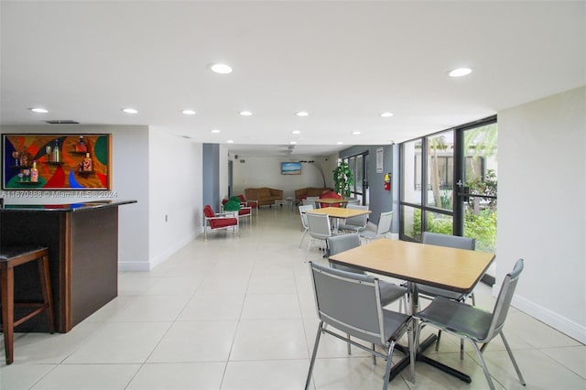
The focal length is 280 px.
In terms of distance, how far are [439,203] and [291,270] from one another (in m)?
2.92

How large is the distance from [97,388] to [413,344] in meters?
2.13

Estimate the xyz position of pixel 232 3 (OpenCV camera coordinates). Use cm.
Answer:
(-29, -91, 135)

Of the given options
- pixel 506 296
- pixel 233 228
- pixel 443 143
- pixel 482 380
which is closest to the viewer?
pixel 506 296

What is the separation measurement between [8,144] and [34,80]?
283 centimetres

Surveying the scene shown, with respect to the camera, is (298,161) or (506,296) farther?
(298,161)

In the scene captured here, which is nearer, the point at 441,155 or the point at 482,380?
the point at 482,380

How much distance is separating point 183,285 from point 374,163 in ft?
18.7

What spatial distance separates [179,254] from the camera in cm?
521

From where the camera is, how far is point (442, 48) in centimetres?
178

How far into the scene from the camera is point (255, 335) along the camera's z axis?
8.27 feet

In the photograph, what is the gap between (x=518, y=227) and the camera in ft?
10.2

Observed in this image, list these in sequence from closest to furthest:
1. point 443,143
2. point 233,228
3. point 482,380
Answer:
point 482,380 < point 443,143 < point 233,228

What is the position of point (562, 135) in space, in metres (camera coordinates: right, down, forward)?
(2.52, -0.55, 2.66)

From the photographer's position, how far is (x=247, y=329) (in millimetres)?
2635

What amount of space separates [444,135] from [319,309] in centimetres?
433

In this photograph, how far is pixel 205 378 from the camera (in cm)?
198

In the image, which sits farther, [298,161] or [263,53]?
[298,161]

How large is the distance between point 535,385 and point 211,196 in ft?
22.6

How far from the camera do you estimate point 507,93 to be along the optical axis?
2.67m

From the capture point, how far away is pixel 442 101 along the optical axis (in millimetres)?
2949

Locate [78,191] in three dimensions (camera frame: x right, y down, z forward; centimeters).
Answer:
(-324, -5, 429)

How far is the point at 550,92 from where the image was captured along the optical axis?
2.61 meters
